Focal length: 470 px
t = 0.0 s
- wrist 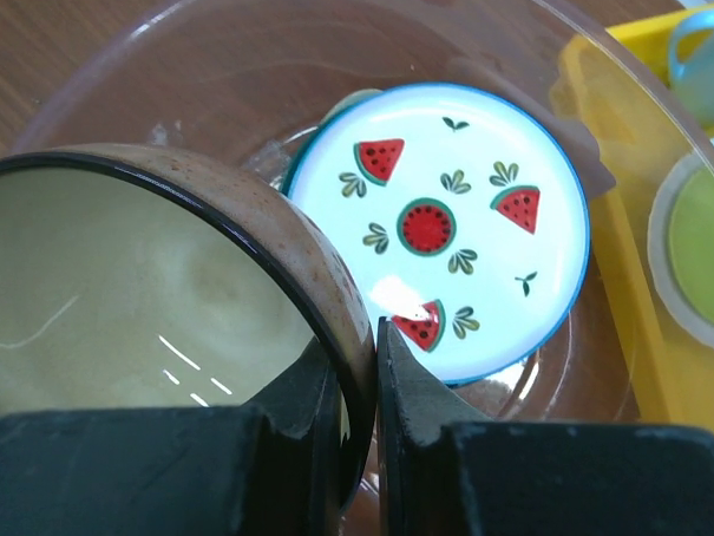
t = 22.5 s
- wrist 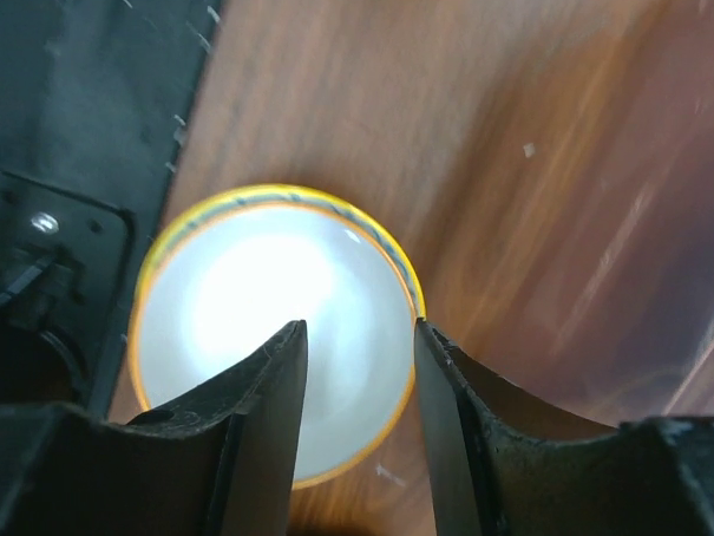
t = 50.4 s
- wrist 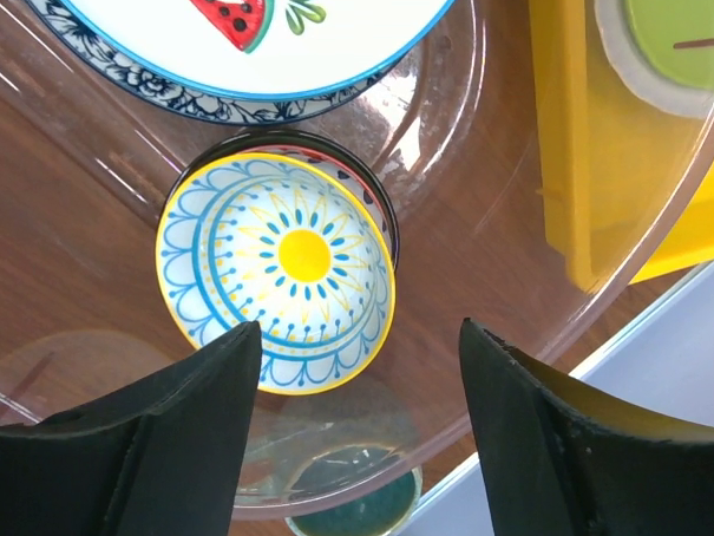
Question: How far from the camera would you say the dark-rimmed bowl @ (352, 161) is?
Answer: about 23.8 centimeters

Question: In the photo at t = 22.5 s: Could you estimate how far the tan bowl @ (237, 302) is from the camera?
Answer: about 19.8 centimeters

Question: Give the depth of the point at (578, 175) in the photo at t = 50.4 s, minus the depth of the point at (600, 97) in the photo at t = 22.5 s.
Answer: 4.0 centimeters

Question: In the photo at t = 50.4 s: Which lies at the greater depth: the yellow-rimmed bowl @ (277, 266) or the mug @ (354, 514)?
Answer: the mug

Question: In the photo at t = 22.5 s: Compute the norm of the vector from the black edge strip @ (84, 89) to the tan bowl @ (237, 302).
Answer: about 12.4 centimeters

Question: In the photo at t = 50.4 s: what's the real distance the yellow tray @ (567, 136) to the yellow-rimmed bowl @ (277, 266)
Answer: about 18.1 centimeters

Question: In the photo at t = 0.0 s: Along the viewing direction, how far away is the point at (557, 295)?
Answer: about 31.2 centimeters

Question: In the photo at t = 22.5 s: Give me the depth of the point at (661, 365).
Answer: about 27.7 centimeters

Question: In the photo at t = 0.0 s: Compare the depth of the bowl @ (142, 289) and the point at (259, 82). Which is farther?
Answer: the point at (259, 82)

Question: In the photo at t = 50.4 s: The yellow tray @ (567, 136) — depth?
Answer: about 26.3 centimeters

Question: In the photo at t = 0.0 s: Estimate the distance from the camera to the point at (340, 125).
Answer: about 32.6 centimeters

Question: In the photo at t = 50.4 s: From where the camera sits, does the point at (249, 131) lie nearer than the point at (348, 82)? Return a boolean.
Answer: false

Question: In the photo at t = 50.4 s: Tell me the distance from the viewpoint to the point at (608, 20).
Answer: about 26.0 centimeters

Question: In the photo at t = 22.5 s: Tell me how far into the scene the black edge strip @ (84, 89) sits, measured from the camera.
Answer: about 21.4 centimeters

